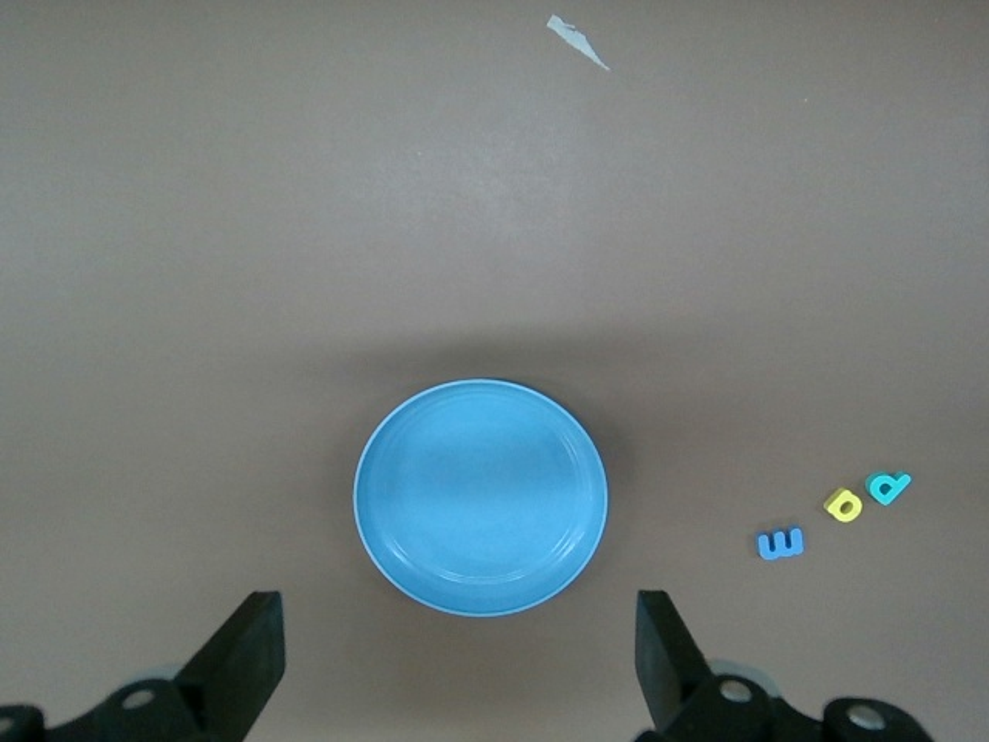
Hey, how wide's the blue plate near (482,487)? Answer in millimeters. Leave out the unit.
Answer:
196
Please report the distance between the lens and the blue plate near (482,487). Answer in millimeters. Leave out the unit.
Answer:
483
